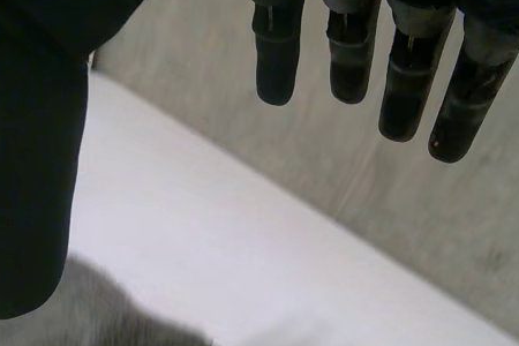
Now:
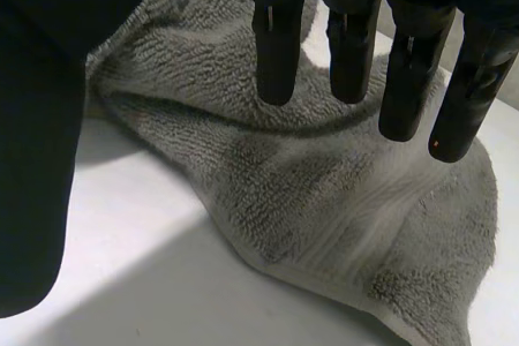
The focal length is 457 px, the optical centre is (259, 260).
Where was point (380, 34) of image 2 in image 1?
[405, 260]
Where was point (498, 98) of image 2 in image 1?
out of view
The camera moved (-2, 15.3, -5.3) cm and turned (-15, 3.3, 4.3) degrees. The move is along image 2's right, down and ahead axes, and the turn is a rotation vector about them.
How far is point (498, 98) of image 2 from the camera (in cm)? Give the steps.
Same point in image 1: out of view, so can't triangulate
Depth by eye ≈ 62.0 cm
